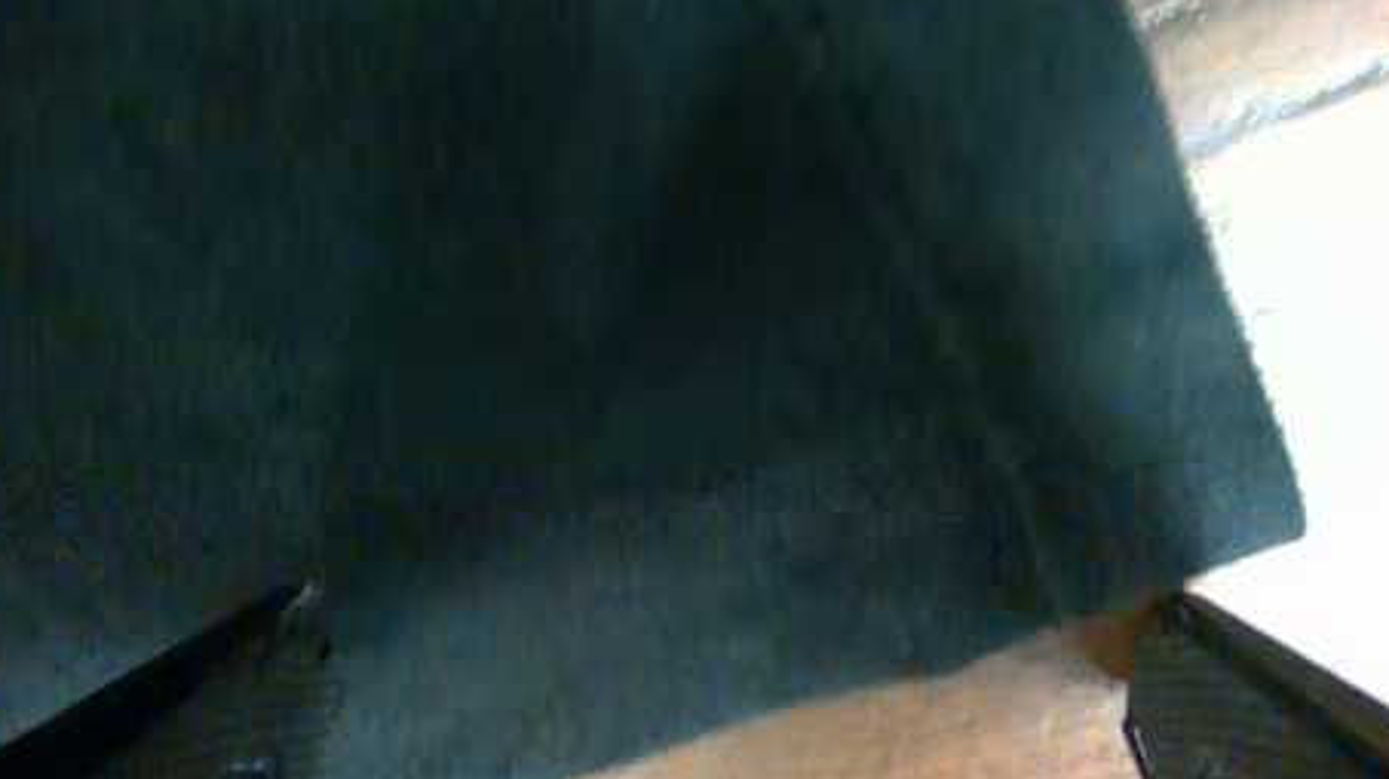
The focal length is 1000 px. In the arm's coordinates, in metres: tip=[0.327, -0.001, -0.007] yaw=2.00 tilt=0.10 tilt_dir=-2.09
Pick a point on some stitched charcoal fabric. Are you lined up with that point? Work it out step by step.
Stitched charcoal fabric: at (479, 207)
Spot straight below the gripper: (734, 611)
Offset right in the picture ≈ -0.022 m
Offset up in the picture ≈ 0.042 m
Picture right, in the arm's axes = (cos(yaw), sin(yaw)) = (cos(2.00), sin(2.00)) = (-0.416, 0.909)
Picture up, in the arm's axes = (-sin(yaw), cos(yaw)) = (-0.909, -0.416)
Move = offset right × picture right + offset up × picture up = -0.022 × (-0.416, 0.909) + 0.042 × (-0.909, -0.416) = (-0.029, -0.037) m
Target = tip + move = (0.327, -0.001) + (-0.029, -0.037) = (0.298, -0.038) m
Distance to move = √((-0.029)² + (-0.037)²) = 0.047 m
Lined up (within 0.02 m)? 0.047 ≥ 0.02, so no
